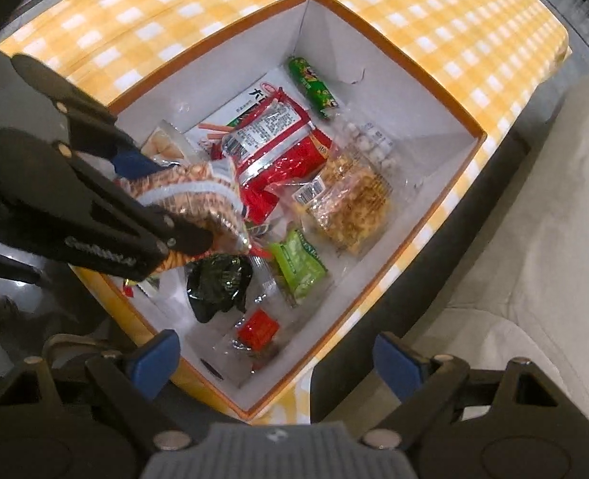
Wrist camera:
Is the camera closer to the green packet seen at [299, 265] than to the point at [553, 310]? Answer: yes
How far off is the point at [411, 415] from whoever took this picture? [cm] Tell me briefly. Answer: It's about 6.4 centimetres away.
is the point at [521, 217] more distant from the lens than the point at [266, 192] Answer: yes
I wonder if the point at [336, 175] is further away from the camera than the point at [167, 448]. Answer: yes
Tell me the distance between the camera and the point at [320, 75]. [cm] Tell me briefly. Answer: Maybe 36.8 centimetres.
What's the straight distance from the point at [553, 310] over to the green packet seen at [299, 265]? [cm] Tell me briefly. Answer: Looks like 40.1 centimetres.
